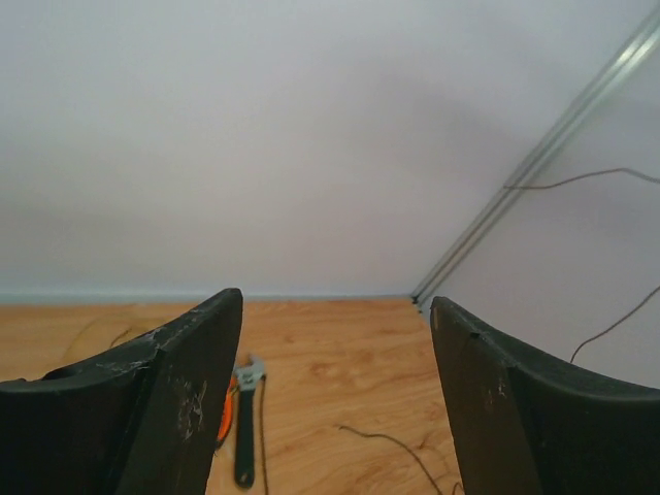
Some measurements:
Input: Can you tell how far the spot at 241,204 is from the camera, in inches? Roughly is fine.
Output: 23 in
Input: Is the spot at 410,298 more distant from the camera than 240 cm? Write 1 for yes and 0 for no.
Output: 0
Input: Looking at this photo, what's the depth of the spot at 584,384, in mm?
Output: 70 mm
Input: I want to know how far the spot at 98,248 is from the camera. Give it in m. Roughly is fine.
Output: 0.53 m
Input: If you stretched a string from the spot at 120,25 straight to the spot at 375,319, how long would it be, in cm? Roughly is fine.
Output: 68 cm
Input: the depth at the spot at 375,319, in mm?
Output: 869 mm
